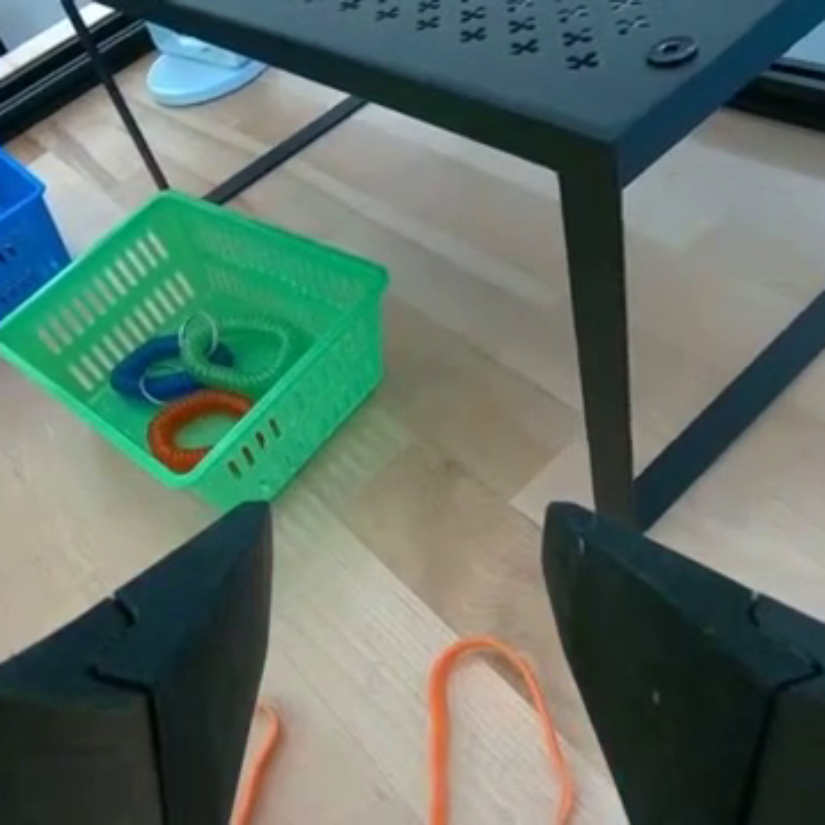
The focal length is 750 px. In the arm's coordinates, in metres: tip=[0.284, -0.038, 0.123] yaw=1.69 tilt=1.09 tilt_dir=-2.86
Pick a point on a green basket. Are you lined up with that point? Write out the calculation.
Green basket: at (191, 262)
Where the gripper would land if it went straight down: (532, 781)
Gap right in the picture ≈ -0.131 m
Gap up in the picture ≈ 0.246 m
Picture right, in the arm's axes = (cos(yaw), sin(yaw)) = (cos(1.69), sin(1.69)) = (-0.119, 0.993)
Picture up, in the arm's axes = (-sin(yaw), cos(yaw)) = (-0.993, -0.119)
Move = gap right × picture right + gap up × picture up = -0.131 × (-0.119, 0.993) + 0.246 × (-0.993, -0.119) = (-0.229, -0.159) m
Target = tip + move = (0.284, -0.038) + (-0.229, -0.159) = (0.055, -0.197) m
Distance to move = √((-0.229)² + (-0.159)²) = 0.279 m
Lined up (within 0.02 m)? 0.279 ≥ 0.02, so no
